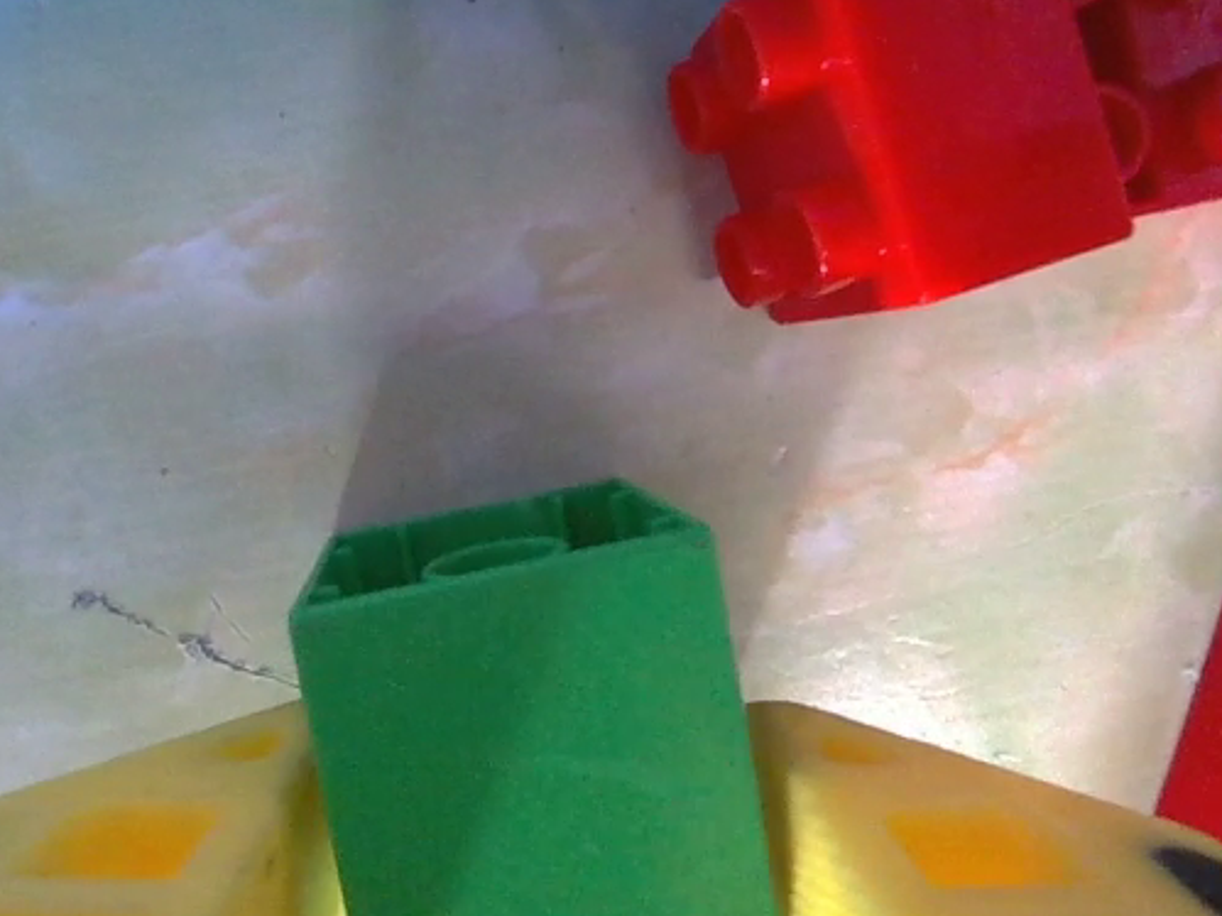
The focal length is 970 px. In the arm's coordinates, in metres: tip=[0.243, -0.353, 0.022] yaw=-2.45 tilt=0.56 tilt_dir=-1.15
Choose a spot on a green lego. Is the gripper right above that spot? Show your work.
Green lego: pixel (522, 745)
Spot straight below the gripper: (545, 689)
Gap right in the picture ≈ -0.006 m
Gap up in the picture ≈ 0.004 m
Picture right, in the arm's axes = (cos(yaw), sin(yaw)) = (cos(-2.45), sin(-2.45)) = (-0.770, -0.638)
Picture up, in the arm's axes = (-sin(yaw), cos(yaw)) = (0.638, -0.770)
Move = gap right × picture right + gap up × picture up = -0.006 × (-0.770, -0.638) + 0.004 × (0.638, -0.770) = (0.007, 0.001) m
Goal = tip + move = (0.243, -0.353) + (0.007, 0.001) = (0.250, -0.352) m
Length of the move = √(0.007² + 0.001²) = 0.007 m
Lined up (within 0.02 m)? 0.007 < 0.02, so yes
